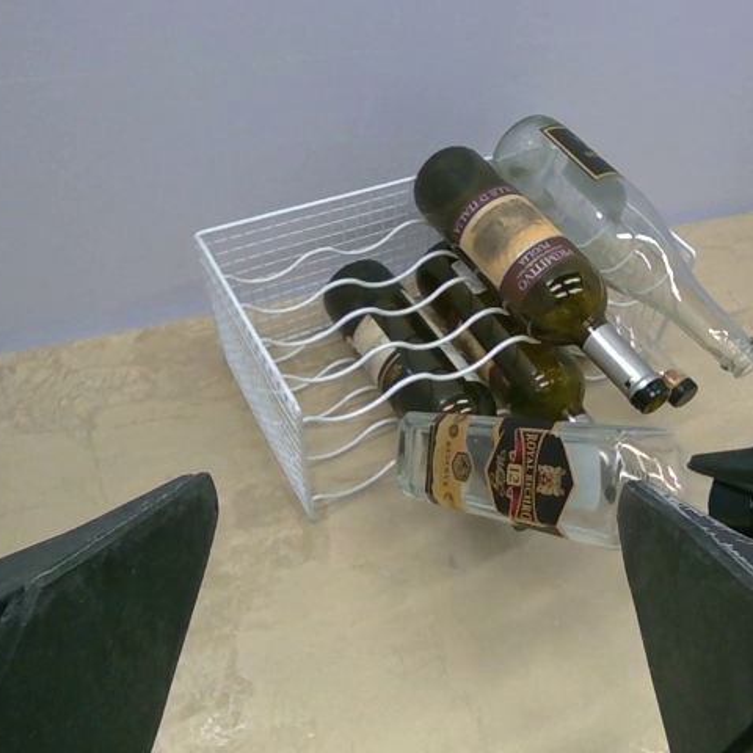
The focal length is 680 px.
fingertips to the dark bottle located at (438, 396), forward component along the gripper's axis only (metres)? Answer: 0.276 metres
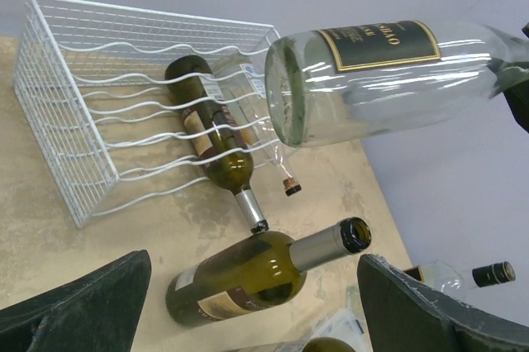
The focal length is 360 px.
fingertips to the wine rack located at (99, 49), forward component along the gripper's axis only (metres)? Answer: 0.319 metres
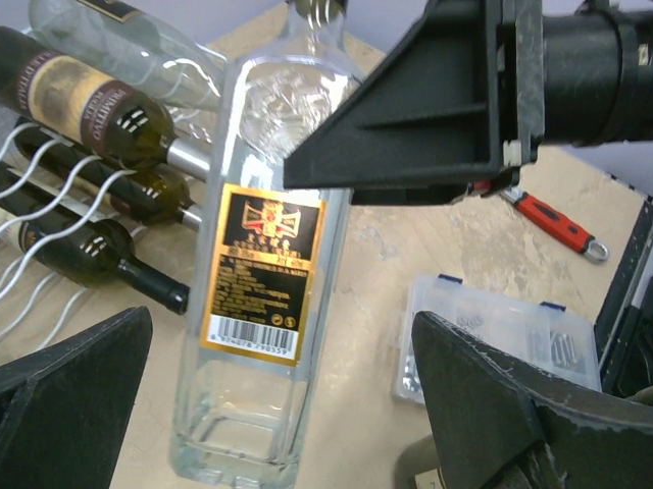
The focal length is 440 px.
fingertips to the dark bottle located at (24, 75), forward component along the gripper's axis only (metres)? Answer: 0.302 metres
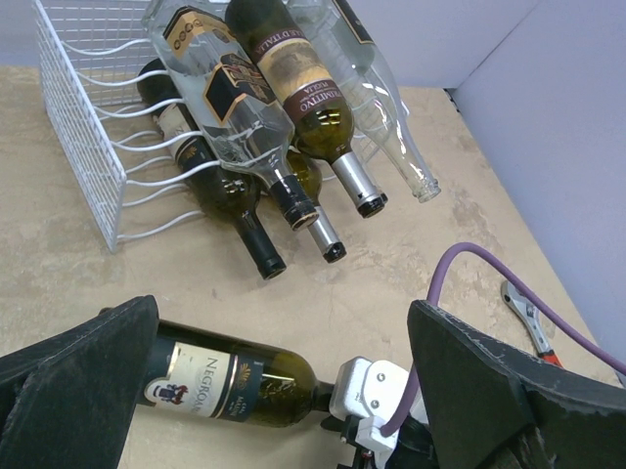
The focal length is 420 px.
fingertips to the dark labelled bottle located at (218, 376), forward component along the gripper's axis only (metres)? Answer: 0.060 metres
